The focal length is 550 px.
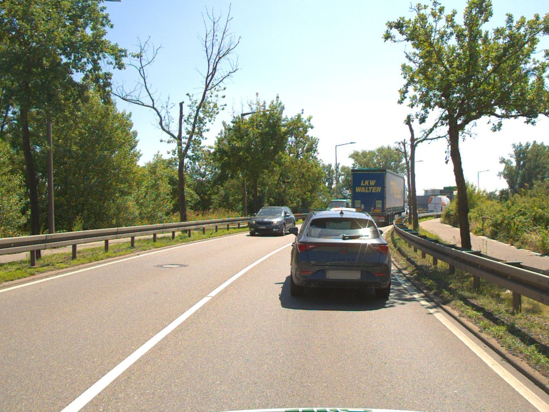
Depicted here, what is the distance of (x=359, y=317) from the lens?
25.5 ft

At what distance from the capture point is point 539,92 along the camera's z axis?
38.1 ft

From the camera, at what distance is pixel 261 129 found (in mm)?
37992

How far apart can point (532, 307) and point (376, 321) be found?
2.37m

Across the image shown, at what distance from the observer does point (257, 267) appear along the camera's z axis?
13892mm

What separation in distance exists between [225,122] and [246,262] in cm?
2320

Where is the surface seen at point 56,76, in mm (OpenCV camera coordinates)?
(-5435, -3080, 14074)

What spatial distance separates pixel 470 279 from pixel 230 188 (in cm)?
4324

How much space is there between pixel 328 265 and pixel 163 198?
33.5m

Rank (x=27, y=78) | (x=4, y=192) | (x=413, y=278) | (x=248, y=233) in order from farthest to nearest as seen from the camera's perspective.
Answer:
(x=248, y=233), (x=4, y=192), (x=27, y=78), (x=413, y=278)

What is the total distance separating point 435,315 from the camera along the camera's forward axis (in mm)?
7800

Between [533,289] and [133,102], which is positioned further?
[133,102]

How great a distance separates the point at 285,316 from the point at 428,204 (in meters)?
67.3

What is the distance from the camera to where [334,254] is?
859cm

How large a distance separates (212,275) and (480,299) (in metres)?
5.99

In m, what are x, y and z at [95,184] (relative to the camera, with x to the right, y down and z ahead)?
(-8.42, -0.98, 26.43)

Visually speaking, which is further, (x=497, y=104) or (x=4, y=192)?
(x=4, y=192)

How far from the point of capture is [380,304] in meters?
8.85

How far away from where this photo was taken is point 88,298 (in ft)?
30.2

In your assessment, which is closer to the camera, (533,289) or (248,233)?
(533,289)

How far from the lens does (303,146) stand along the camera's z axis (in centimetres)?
6085

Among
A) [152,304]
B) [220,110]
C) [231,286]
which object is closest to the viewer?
[152,304]

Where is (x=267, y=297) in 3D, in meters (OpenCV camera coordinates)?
(-0.11, 1.48, 9.37)
